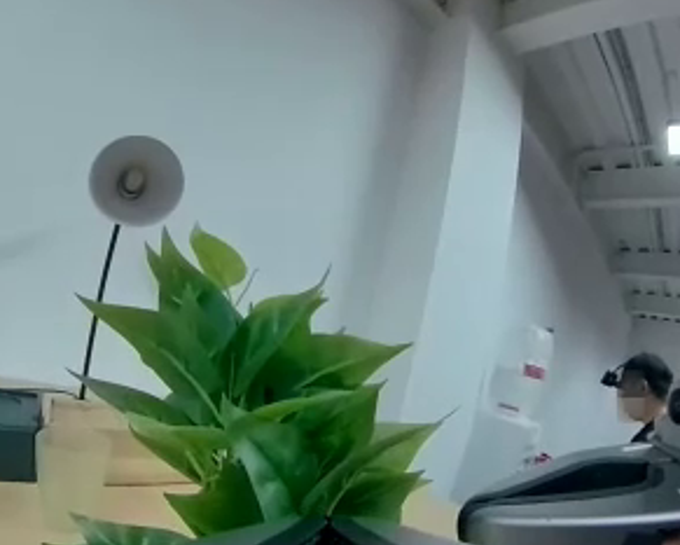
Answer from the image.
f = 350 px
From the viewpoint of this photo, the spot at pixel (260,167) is 1.040 metres away.
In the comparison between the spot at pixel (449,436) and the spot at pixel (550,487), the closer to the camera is the spot at pixel (550,487).
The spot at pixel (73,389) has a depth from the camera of 0.634 metres.
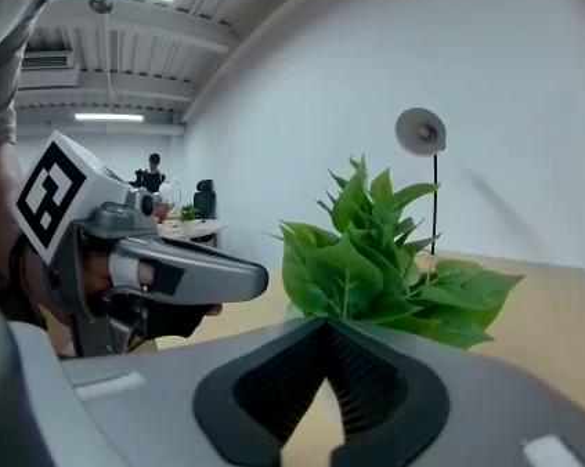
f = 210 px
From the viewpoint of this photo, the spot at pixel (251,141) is 1.840 metres away.
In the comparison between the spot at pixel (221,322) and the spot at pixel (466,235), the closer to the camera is the spot at pixel (221,322).
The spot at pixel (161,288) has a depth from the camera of 0.131 metres.
